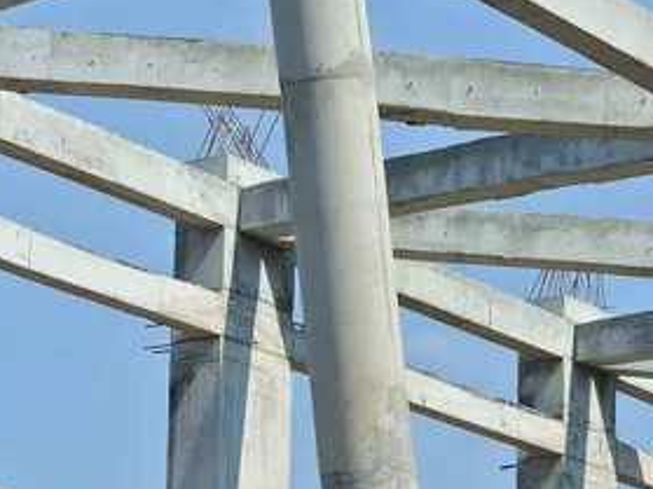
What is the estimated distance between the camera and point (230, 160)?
26850 millimetres

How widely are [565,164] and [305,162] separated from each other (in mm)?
7393

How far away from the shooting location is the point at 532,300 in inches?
1232

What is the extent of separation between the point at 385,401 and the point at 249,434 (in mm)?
9596

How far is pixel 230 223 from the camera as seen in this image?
2658 cm

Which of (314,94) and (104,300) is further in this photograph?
(104,300)

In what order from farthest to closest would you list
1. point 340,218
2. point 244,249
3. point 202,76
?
point 244,249 > point 202,76 > point 340,218

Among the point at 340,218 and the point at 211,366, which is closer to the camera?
the point at 340,218

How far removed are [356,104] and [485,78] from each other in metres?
5.01

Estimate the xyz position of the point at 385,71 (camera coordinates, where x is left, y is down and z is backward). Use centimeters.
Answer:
(-53, -155, -2244)

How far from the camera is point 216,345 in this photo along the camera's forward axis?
86.2 feet

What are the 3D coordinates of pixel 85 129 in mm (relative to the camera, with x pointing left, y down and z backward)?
(2362, -1125, -24684)

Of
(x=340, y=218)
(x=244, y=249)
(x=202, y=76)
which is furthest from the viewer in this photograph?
(x=244, y=249)

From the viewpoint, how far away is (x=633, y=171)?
24.3 m

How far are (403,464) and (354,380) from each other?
66 cm

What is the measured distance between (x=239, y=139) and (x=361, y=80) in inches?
435

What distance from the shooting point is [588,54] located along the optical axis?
20.8 meters

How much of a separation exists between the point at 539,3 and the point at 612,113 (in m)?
2.79

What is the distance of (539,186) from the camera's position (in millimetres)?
24619

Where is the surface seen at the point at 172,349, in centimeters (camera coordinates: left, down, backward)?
(163, 112, -2658)

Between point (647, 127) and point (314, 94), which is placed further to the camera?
point (647, 127)

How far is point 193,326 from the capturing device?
1023 inches

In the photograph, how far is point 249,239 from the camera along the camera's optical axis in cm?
2685
